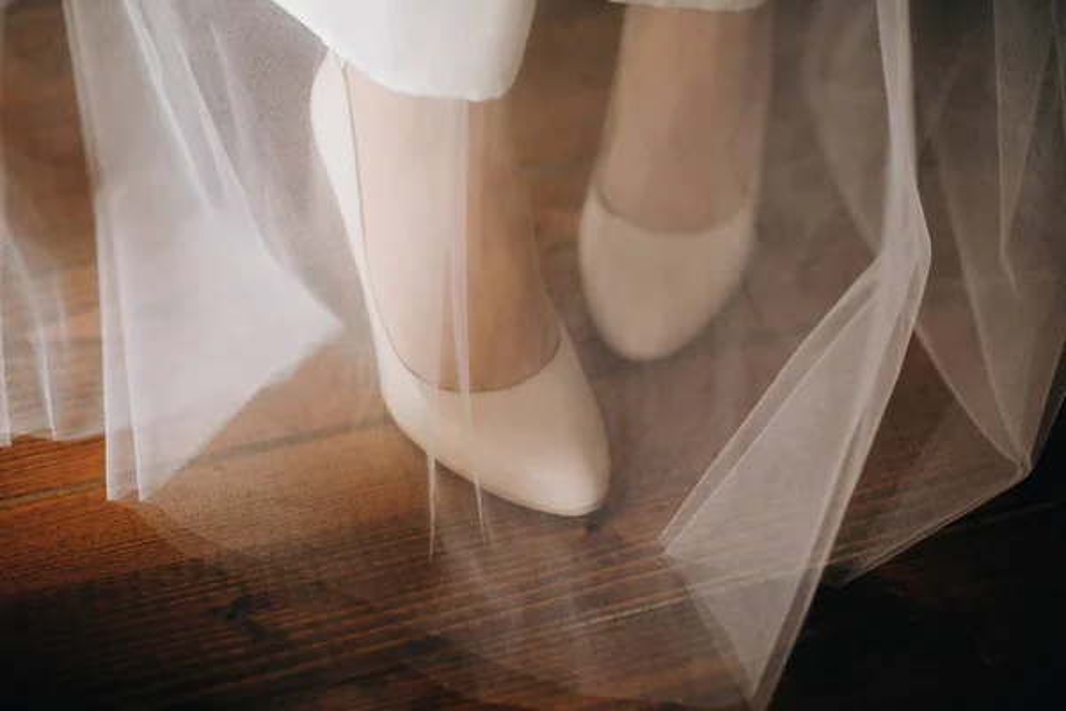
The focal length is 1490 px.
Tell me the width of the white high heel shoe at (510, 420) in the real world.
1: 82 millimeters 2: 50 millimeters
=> 1
